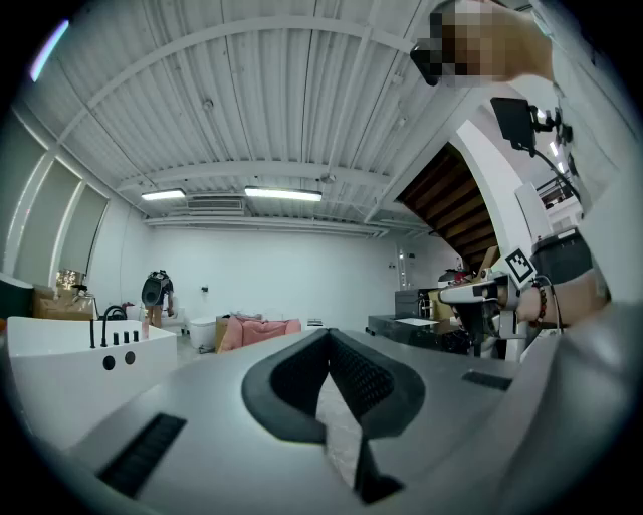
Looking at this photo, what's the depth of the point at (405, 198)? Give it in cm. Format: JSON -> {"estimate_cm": 236.6}
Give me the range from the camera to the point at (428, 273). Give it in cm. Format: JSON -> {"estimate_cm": 356.8}
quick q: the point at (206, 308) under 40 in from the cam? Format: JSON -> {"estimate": false}
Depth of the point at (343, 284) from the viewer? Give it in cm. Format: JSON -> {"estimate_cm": 327.4}
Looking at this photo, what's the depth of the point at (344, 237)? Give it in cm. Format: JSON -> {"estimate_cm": 358.3}
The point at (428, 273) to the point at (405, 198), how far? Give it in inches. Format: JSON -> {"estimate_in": 92.4}
